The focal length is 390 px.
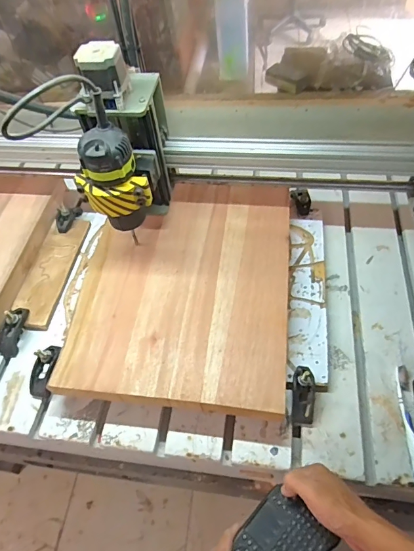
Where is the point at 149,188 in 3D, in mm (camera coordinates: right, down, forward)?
(-90, -136, 609)

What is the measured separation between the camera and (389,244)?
79.0 cm

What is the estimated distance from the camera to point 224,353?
616mm

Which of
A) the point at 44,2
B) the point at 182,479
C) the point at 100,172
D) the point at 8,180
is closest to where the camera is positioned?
the point at 100,172

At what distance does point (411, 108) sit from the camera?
3.375ft

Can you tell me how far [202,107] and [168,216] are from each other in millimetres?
462

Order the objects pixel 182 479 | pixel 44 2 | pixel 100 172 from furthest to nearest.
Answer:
1. pixel 44 2
2. pixel 182 479
3. pixel 100 172

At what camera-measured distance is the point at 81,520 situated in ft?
4.084

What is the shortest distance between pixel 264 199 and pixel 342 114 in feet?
1.425

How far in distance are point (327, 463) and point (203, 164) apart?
53.6 cm

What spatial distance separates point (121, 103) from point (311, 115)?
65.4 cm

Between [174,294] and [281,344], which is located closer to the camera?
[281,344]

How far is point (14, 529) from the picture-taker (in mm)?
1238

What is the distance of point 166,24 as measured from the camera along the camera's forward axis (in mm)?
1089

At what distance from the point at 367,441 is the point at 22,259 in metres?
0.696

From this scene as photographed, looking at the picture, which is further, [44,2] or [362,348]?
[44,2]

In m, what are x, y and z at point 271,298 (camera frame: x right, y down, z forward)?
(0.111, 0.040, 0.664)

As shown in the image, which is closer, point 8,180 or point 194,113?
point 8,180

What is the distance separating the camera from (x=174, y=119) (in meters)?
1.086

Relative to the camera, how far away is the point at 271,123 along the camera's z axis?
1066mm

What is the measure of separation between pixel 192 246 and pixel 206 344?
206 mm

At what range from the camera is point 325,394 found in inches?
24.72

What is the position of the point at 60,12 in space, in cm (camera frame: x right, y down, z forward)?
(-40.3, -72.5, 106.7)
